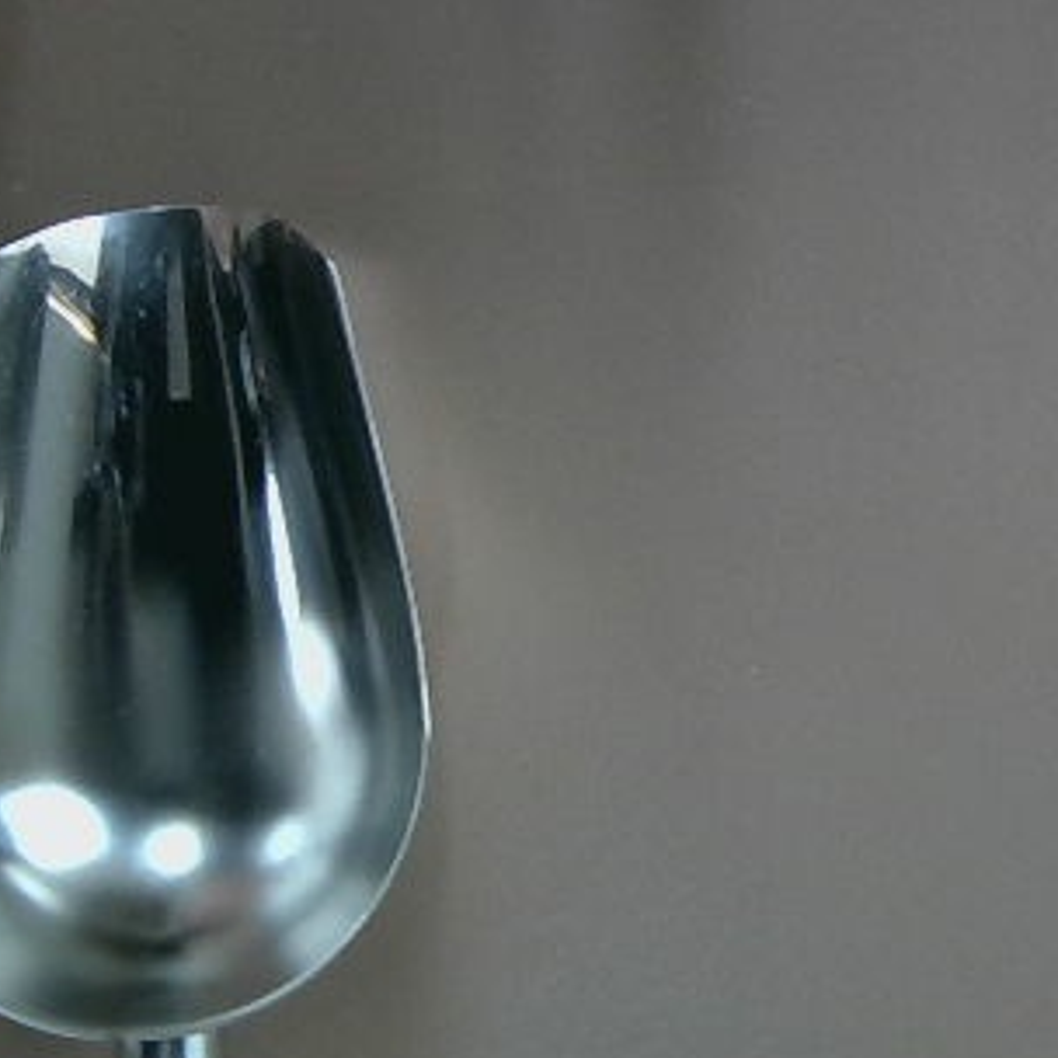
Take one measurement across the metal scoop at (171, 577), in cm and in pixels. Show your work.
Physical size ~ 14.8 cm
Edges: (98, 1034), (230, 217)
Apparent size = sqrt((230 - 98)**2 + (1034 - 217)**2) = 828 px
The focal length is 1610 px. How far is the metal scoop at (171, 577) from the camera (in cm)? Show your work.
Depth = focal length * physical size / apparent size = 1610 * 14.8 / 828 = 28.8 cm
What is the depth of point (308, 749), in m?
0.297
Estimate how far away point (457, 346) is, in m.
0.320
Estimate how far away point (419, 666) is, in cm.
29.0
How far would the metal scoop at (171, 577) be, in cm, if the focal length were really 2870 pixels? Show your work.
Depth = focal length * physical size / apparent size = 2870 * 14.8 / 828 = 51.3 cm
